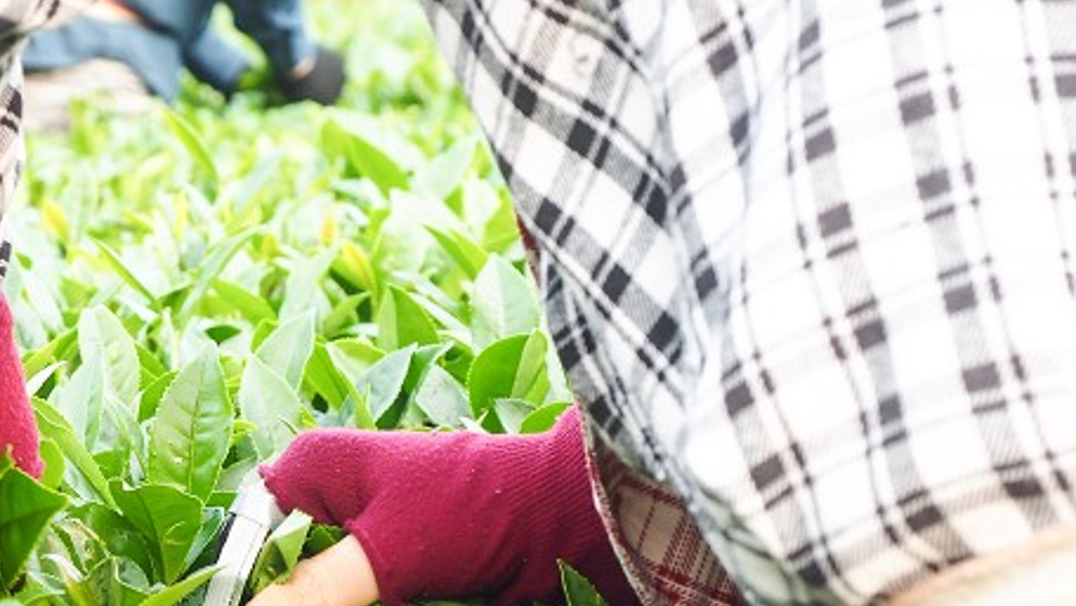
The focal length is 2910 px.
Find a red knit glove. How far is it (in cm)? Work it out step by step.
Position in the image: (442, 522)
Edge pixels: (286, 508), (598, 512)
Size in pixels = √((598 − 286)² + (512 − 508)²) = 312 px
Real size ≈ 13.3 cm
Depth = focal length × real size ÷ size in pixels = 2910 × 13.3 ÷ 312 = 124.0 cm
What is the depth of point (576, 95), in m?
1.023
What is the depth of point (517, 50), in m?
1.027
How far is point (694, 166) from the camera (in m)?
0.975
